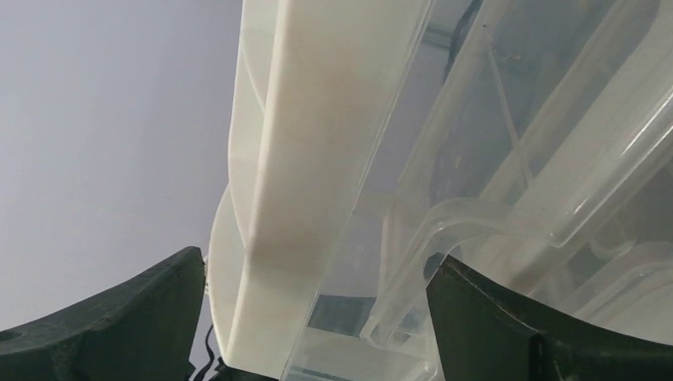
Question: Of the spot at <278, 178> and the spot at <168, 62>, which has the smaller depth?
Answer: The spot at <278, 178>

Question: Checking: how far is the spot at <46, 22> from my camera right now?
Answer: 68.0 cm

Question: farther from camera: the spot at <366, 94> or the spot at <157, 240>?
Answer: The spot at <157, 240>

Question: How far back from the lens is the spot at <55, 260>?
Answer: 62.0 cm

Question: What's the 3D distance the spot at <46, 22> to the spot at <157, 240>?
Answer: 39.7 cm

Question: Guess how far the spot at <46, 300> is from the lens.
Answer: 60.8 cm

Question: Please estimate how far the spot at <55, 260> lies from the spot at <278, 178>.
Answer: 65.2 cm

